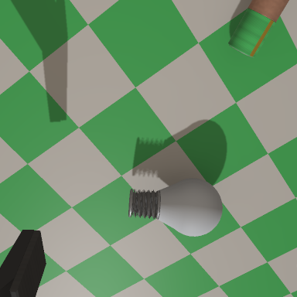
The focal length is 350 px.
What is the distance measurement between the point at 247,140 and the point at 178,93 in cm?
3.6

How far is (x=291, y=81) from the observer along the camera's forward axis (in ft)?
0.440

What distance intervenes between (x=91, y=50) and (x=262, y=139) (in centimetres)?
7.7

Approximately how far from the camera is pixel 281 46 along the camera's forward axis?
12.8cm

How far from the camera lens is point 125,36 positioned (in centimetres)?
12.4

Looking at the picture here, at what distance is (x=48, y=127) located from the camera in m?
0.139

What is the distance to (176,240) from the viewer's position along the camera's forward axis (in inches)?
6.61

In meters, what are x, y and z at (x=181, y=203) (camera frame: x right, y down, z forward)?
(0.013, 0.021, 0.135)

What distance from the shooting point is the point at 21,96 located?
13.2cm

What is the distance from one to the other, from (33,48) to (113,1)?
0.108ft

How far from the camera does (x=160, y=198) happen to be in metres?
0.139

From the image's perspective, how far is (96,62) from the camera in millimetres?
128

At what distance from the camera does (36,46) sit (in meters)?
0.124

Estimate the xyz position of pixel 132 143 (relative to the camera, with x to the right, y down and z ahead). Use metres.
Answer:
(-0.006, -0.002, 0.143)

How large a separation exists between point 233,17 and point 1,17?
0.080 m

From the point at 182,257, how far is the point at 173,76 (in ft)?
0.301

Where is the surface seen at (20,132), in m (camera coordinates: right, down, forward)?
(-0.051, -0.006, 0.139)
